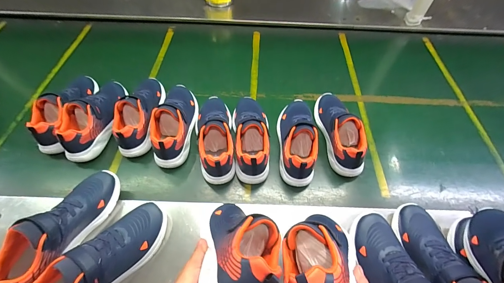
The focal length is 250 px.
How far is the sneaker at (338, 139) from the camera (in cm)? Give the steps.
Edges: (328, 92), (356, 176)
Actual size parallel to the image plane: about 24.0 cm
Apparent size = sqrt((356 - 328)^2 + (176 - 92)^2) = 89 px
Depth = focal length * actual size / apparent size = 250 * 24.0 / 89 = 67.4 cm
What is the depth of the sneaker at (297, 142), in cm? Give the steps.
Edges: (295, 99), (301, 187)
Actual size parallel to the image plane: about 22.9 cm
Apparent size = sqrt((301 - 295)^2 + (187 - 99)^2) = 88 px
Depth = focal length * actual size / apparent size = 250 * 22.9 / 88 = 65.1 cm
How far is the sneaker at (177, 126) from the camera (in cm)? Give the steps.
Edges: (182, 84), (161, 167)
Actual size parallel to the image plane: about 23.3 cm
Apparent size = sqrt((182 - 161)^2 + (167 - 84)^2) = 86 px
Depth = focal length * actual size / apparent size = 250 * 23.3 / 86 = 67.7 cm
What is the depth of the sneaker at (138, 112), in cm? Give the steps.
Edges: (149, 77), (126, 157)
Actual size parallel to the image plane: about 23.4 cm
Apparent size = sqrt((149 - 126)^2 + (157 - 77)^2) = 83 px
Depth = focal length * actual size / apparent size = 250 * 23.4 / 83 = 70.5 cm
